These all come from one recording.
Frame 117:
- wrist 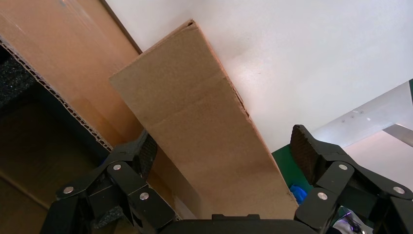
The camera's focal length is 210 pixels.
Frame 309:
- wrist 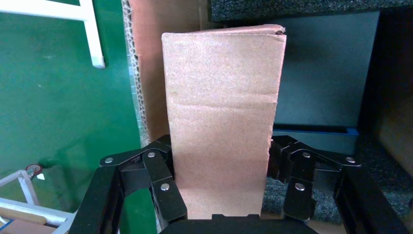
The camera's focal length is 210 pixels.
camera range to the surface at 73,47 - 85.2 cm
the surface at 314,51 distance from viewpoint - 29.8 cm
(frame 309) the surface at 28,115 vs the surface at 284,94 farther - the surface at 28,115
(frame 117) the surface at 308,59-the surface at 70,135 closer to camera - the surface at 308,59
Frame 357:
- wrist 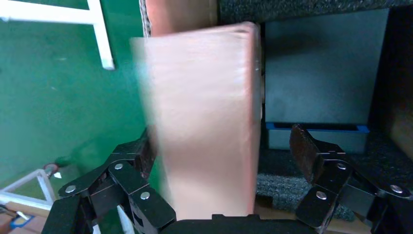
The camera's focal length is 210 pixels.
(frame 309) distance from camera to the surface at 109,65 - 84.6 cm
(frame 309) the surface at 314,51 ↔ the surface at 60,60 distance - 99.1 cm
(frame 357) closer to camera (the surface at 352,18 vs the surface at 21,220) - the surface at 352,18
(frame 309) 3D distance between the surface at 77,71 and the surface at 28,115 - 48.5 cm
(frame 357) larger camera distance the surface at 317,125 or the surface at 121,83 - the surface at 121,83
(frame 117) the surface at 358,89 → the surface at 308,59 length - 13.1 cm
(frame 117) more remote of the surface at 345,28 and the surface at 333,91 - the surface at 333,91
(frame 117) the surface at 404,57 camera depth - 38.1 cm
